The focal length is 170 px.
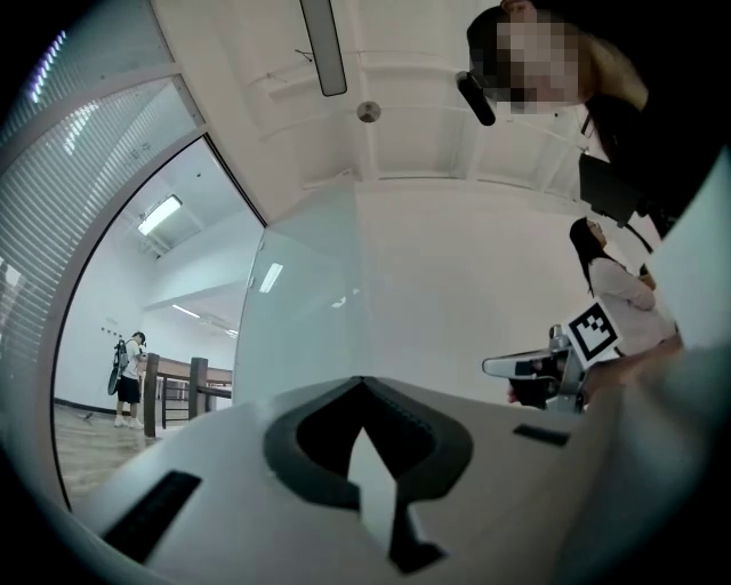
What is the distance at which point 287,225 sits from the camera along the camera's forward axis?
1.122 meters

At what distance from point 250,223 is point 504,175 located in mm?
4109

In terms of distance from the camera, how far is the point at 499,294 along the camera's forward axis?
3.832 feet

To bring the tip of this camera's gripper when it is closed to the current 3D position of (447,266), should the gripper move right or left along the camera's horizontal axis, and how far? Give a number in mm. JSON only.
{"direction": "right", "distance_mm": 678}

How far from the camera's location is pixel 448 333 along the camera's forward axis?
3.625 feet

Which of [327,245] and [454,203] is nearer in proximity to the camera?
[327,245]

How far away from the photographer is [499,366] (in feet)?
0.641

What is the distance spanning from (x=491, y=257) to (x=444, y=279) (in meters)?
0.548

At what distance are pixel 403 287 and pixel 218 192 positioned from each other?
3.116 meters

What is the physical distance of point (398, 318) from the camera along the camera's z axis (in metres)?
1.195

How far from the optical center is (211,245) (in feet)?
7.068

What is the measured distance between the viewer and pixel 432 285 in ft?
4.193

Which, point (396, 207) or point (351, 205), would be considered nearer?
point (351, 205)

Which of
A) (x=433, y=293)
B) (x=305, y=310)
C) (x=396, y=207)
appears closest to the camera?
(x=305, y=310)

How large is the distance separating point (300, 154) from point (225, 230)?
1653 millimetres

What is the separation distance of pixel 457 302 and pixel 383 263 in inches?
26.26

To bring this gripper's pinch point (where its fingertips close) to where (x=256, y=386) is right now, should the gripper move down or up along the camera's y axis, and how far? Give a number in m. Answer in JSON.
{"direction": "down", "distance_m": 0.432}

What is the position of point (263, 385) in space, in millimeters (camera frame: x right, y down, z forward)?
(-508, 468, 734)

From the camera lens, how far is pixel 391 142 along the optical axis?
1824mm

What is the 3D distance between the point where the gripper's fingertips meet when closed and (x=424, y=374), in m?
1.095

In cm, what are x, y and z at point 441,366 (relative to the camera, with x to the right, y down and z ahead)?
(50.8, 48.2, 102.6)

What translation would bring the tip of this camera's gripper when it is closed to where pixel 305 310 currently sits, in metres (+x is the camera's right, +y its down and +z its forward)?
(-0.293, 0.031, 0.700)

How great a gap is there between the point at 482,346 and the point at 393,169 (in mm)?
2513

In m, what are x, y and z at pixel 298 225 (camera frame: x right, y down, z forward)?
(-0.432, -0.445, 1.052)

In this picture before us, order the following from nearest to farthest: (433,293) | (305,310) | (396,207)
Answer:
1. (305,310)
2. (433,293)
3. (396,207)

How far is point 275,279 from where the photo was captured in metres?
0.975

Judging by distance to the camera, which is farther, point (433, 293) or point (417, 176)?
point (417, 176)
